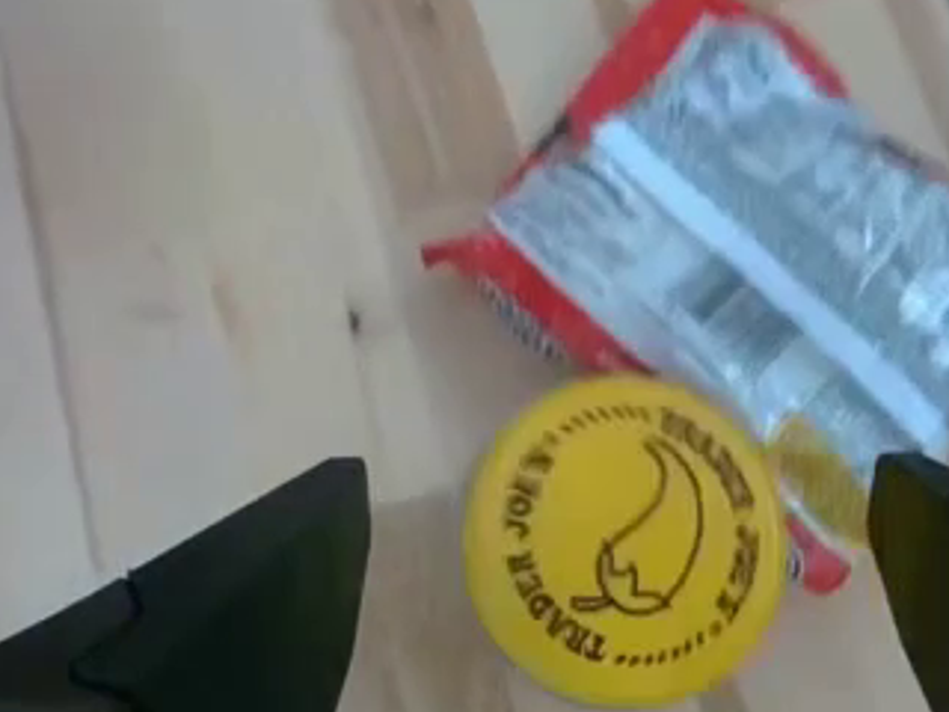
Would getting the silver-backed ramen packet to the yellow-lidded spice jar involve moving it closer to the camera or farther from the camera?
closer
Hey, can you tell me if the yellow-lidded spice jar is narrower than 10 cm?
Yep.
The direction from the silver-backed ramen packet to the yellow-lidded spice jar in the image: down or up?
down
